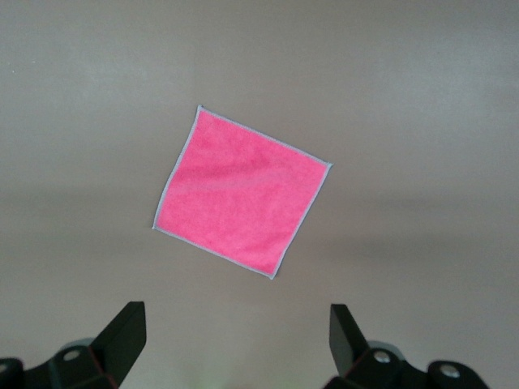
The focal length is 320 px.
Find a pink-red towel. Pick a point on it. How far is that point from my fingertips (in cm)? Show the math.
Where the fingertips would meet: pixel (240, 309), depth ≈ 16.4 cm
Pink-red towel: pixel (240, 192), depth ≈ 54.5 cm
Ahead = object depth − fingertip depth = 54.5 − 16.4 = 38.1 cm
Right of the fingertips ≈ -2.6 cm
Down from the fingertips ≈ -6.5 cm
Straight-line distance = √(ahead² + right² + down²) = √(38.1² + (-2.6)² + (-6.5)²) = 38.7 cm
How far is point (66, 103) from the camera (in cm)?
51.7
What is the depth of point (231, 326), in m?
0.606
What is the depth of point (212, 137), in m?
0.525
